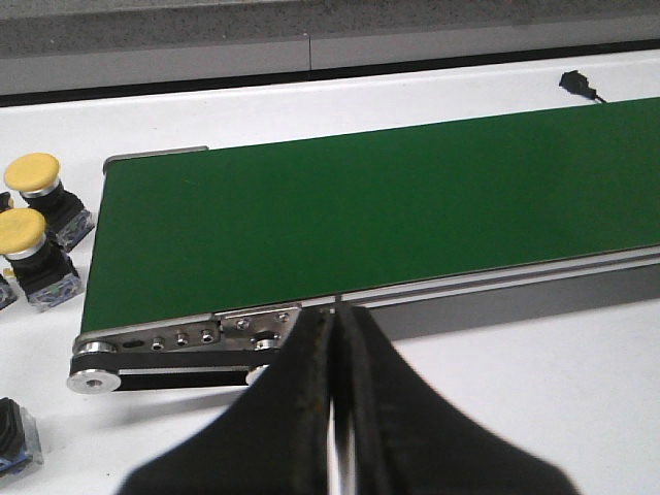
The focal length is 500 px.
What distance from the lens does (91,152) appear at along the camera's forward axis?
0.500m

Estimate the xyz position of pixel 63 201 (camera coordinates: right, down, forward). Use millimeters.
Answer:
(-210, -18, 400)

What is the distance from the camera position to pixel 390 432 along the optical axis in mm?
68

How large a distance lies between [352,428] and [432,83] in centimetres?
54.3

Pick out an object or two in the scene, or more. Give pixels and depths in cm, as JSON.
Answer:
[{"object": "roller bracket", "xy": [187, 345], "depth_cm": 30.6}, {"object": "belt", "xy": [392, 217], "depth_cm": 35.2}]

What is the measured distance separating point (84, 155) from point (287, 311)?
310 mm

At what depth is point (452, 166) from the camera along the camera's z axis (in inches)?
15.19

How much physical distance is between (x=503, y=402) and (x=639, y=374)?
0.327 ft

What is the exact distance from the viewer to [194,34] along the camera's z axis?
0.521 metres

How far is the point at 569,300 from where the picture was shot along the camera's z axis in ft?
1.240

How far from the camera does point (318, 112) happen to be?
1.788 feet

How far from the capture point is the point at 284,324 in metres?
0.318

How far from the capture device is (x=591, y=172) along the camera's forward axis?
0.382m

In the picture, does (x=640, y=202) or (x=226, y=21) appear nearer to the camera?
(x=640, y=202)

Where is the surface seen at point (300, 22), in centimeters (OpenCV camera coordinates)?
(-3.1, -21.0, 52.7)

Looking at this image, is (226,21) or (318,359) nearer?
(318,359)

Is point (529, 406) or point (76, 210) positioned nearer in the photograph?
point (529, 406)

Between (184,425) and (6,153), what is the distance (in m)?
0.344
